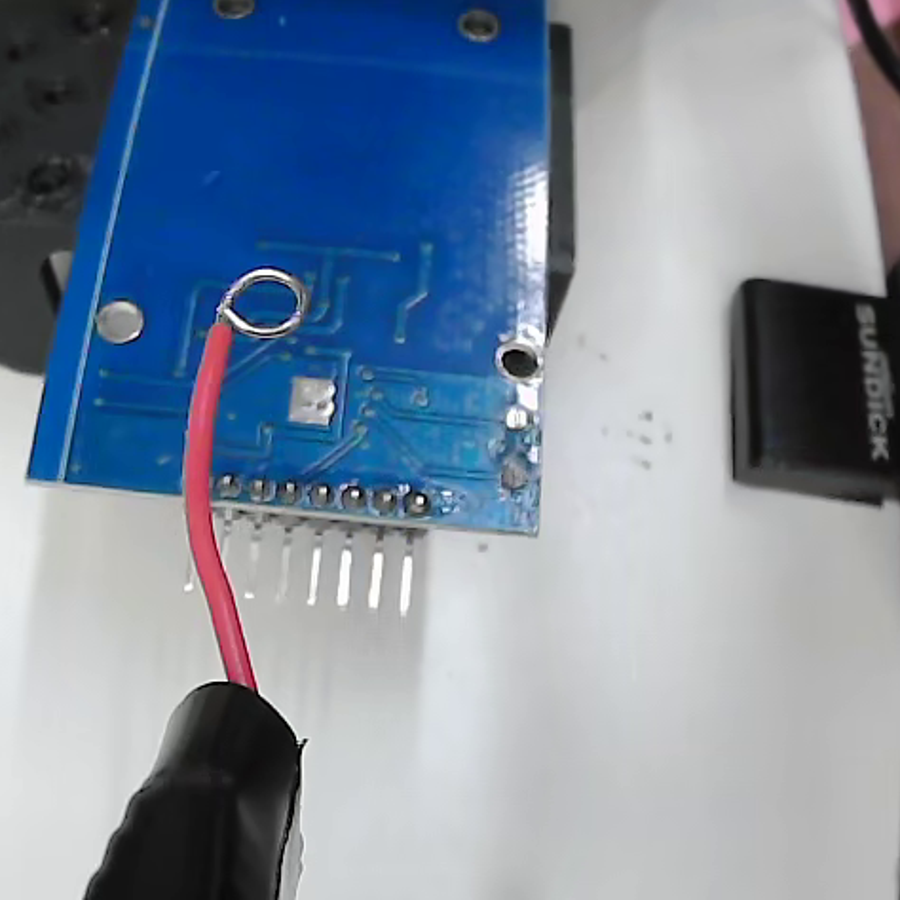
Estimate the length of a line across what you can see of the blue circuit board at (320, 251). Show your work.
Actual span ≈ 8.7 cm
Edge pixels: (79, 241), (545, 261)
Apparent span = √((545 - 79)² + (261 - 241)²) = 466 px
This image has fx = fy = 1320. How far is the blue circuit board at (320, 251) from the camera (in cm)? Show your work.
Distance = focal length × actual span / apparent span = 1320 × 8.7 / 466 = 24.6 cm
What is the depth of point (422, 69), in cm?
25.6
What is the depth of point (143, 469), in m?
0.221
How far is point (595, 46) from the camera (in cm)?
35.8
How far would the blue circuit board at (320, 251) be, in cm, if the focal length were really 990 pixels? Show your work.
Distance = focal length × actual span / apparent span = 990 × 8.7 / 466 = 18.5 cm
